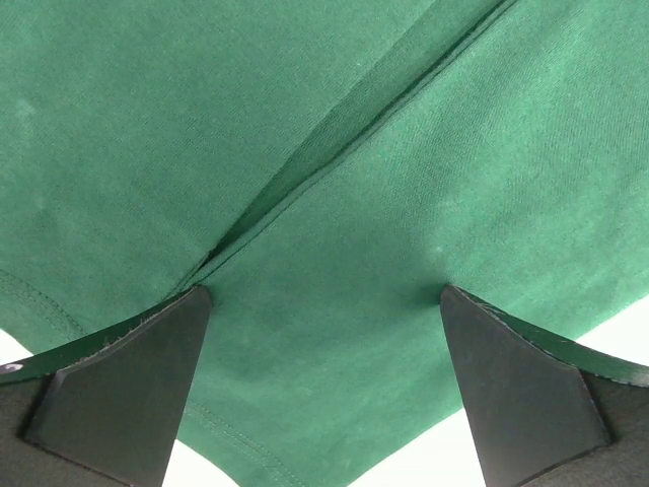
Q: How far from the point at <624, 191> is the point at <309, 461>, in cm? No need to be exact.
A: 18
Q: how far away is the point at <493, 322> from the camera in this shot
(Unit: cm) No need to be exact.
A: 11
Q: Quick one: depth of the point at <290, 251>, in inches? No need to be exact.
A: 6
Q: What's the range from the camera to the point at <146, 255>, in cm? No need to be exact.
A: 14
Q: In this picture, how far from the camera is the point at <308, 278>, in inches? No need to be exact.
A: 6
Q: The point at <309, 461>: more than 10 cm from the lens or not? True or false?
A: True.
